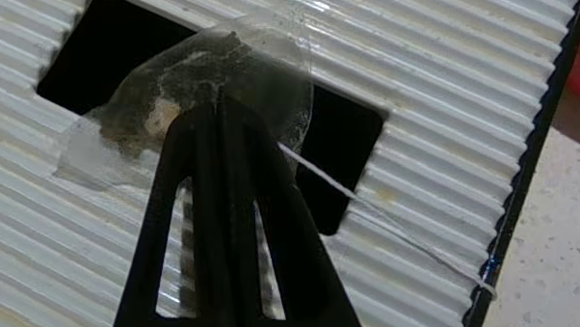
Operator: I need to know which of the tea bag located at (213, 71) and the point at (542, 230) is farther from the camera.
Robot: The point at (542, 230).
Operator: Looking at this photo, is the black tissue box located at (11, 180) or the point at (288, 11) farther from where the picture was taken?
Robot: The point at (288, 11).
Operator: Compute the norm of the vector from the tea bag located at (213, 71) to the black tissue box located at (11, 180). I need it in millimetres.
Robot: Approx. 48 mm.
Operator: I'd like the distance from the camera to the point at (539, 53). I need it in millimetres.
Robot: Approx. 148 mm.
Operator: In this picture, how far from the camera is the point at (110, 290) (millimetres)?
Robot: Approx. 122 mm.
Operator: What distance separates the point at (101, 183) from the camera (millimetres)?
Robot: Approx. 124 mm.
